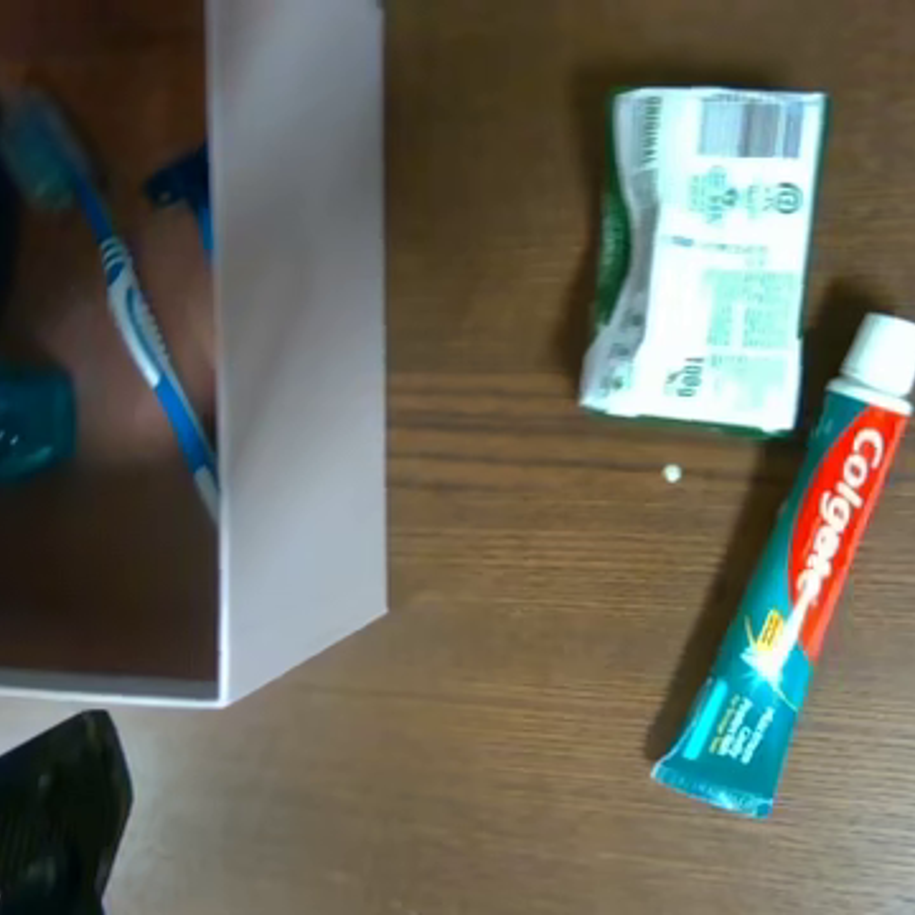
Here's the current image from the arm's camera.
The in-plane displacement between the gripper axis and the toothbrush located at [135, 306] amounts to 5 in to the left and 0 in up.
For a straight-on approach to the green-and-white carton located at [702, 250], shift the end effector 2 in to the right and 1 in up.
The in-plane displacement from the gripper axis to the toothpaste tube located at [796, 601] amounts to 3 in to the right and 2 in down.
